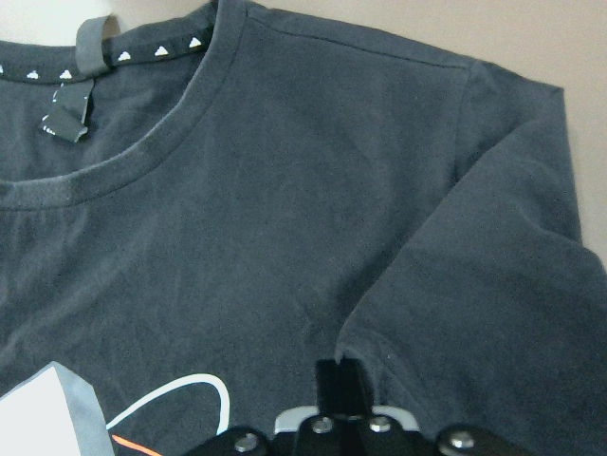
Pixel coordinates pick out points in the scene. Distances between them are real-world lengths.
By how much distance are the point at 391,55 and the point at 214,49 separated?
0.304 feet

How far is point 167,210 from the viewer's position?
209mm

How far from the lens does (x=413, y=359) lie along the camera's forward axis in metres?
0.173

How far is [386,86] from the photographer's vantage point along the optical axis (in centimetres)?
22.5

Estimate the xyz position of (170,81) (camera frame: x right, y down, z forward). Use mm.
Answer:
(-71, -77, 233)

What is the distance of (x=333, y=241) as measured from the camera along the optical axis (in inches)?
7.84

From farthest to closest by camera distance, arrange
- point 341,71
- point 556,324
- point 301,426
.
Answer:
point 341,71
point 556,324
point 301,426

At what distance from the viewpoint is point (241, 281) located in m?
0.195

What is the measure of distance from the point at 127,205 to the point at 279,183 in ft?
0.242

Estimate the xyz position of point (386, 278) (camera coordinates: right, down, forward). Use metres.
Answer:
(0.035, 0.022, 0.186)

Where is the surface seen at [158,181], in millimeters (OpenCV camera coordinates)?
(-71, -22, 213)

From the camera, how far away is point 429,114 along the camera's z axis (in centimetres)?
21.8

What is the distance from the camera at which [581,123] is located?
22.3cm

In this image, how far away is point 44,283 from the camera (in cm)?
20.3

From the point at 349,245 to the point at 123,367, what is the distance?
10.8cm

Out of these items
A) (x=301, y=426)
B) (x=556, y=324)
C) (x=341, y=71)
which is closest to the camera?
(x=301, y=426)

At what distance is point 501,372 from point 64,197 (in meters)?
0.210

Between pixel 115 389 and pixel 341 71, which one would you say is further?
pixel 341 71

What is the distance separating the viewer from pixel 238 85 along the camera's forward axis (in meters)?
0.226

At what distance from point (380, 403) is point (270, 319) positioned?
0.182ft

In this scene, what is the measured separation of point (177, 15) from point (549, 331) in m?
0.250

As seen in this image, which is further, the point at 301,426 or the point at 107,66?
the point at 107,66

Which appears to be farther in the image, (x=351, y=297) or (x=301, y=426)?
(x=351, y=297)
